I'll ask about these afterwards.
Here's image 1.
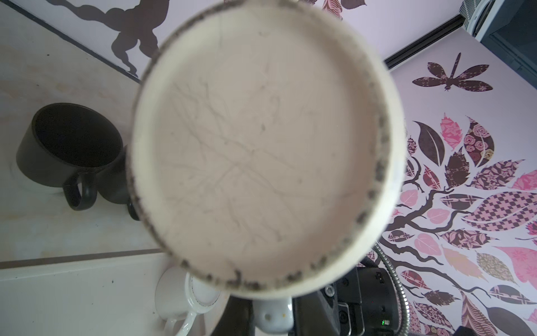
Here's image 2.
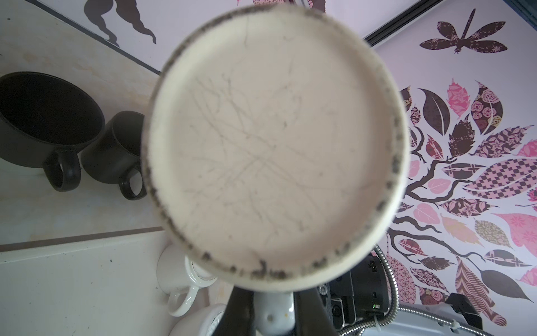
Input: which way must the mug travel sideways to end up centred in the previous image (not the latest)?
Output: Right
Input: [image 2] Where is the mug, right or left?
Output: Left
